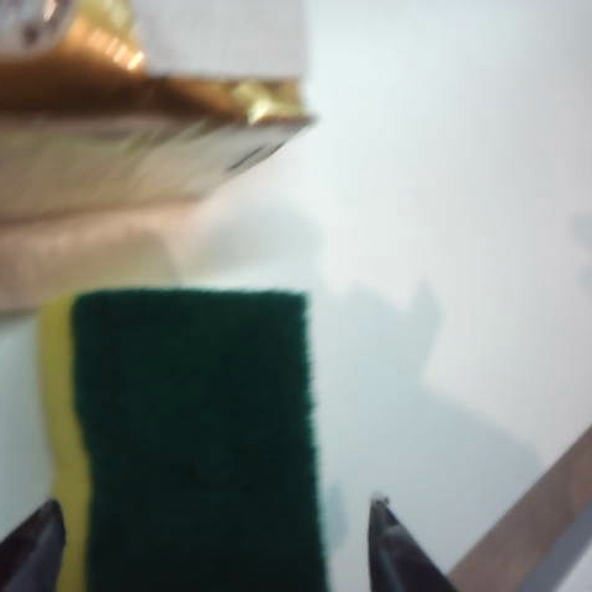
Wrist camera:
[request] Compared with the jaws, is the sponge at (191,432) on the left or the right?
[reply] Left
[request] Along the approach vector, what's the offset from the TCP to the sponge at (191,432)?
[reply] ~0.040 meters
